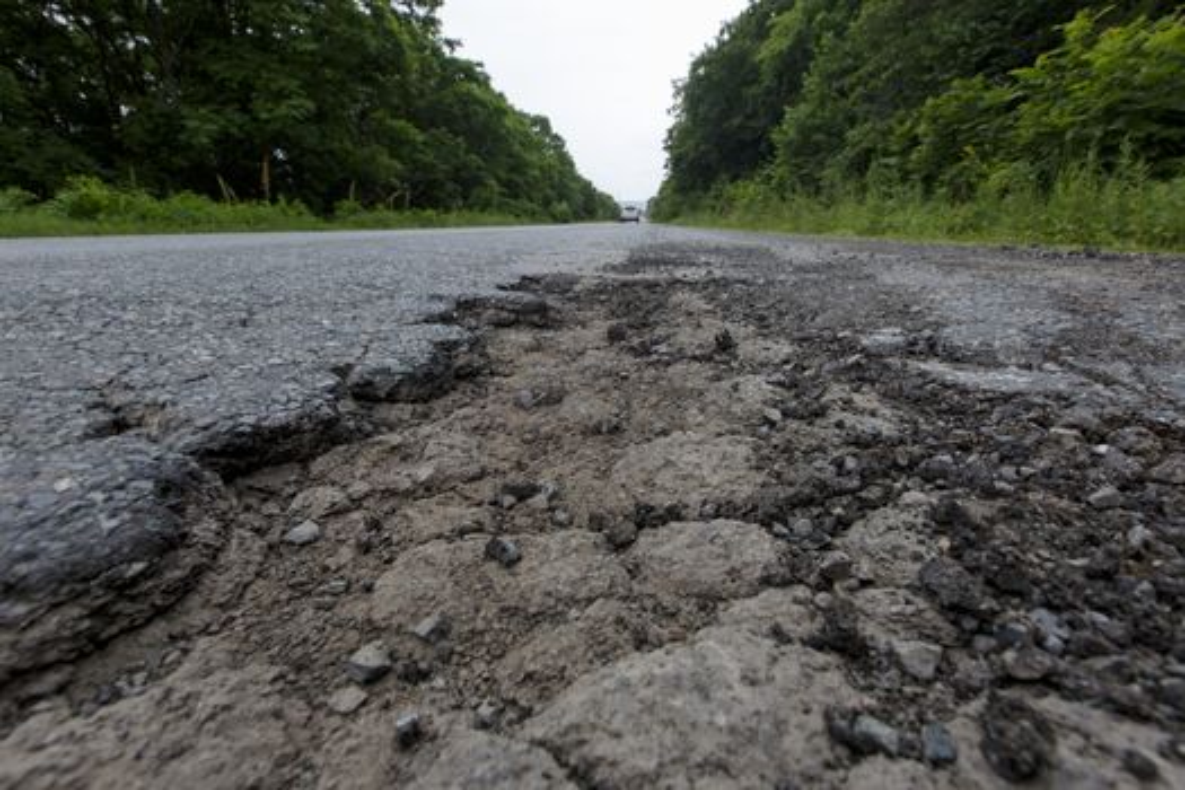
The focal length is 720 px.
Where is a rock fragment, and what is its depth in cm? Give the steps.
Pixel: (1016, 739)
Opposite edges: (992, 696), (1037, 777)
Span in the image = sqrt((1037 - 992)^2 + (777 - 696)^2) = 93 px
Real span ≈ 4.0 cm
Depth = focal length * real span / span in the image = 720 * 4.0 / 93 = 31.0 cm
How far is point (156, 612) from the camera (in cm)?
41.3
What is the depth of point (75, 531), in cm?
43.0
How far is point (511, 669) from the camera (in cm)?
38.4
